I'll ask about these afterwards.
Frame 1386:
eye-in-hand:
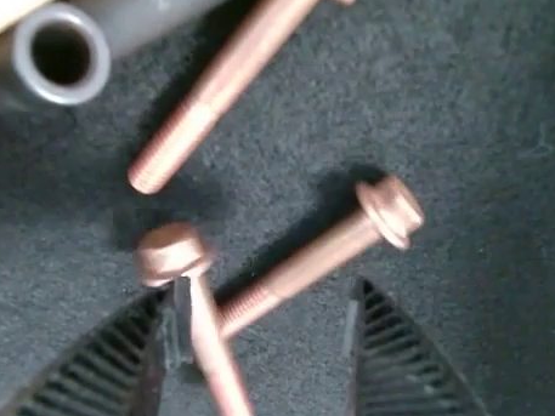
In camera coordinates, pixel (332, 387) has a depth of 8.2 inches.
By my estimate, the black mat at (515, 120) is 6.2 inches from the camera.
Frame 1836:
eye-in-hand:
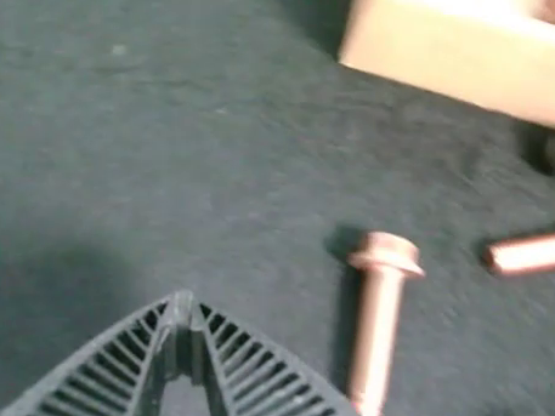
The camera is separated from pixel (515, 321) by 7.2 inches.
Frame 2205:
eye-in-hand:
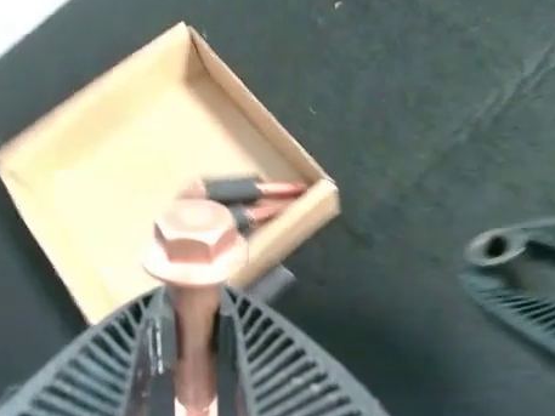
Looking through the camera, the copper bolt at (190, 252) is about 4.5 inches away.
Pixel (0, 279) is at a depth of 15.0 inches.
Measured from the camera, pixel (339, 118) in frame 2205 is 14.8 inches away.
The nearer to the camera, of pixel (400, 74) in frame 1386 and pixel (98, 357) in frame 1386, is pixel (98, 357) in frame 1386.
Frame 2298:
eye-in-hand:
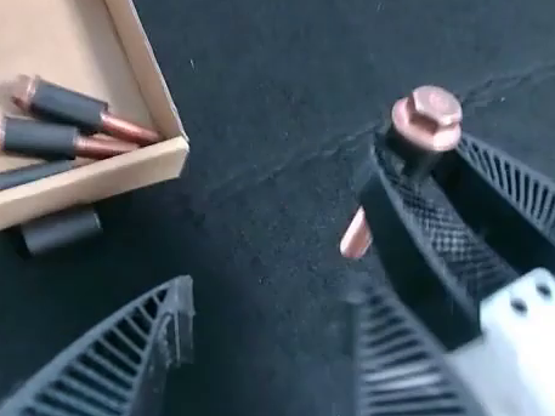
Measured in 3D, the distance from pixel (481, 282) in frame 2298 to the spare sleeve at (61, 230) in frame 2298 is 8.1 inches.
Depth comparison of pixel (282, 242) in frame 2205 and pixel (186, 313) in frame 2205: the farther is pixel (282, 242) in frame 2205.
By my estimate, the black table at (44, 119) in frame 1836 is 7.8 inches from the camera.
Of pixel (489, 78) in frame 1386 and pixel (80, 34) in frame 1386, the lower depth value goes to pixel (80, 34) in frame 1386.
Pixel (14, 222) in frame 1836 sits 7.2 inches from the camera.
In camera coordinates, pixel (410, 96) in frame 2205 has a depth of 14.6 inches.
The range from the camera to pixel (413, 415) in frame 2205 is 11.4 inches.
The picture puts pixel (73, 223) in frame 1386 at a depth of 6.1 inches.
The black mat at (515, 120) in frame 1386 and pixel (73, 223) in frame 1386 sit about 5.1 inches from each other.
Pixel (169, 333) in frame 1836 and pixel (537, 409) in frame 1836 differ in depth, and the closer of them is pixel (169, 333) in frame 1836.
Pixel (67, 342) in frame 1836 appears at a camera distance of 6.7 inches.
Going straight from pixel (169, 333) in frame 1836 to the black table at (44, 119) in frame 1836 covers 4.8 inches.
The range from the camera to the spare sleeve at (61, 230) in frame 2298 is 10.6 inches.
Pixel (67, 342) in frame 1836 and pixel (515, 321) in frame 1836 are 5.7 inches apart.
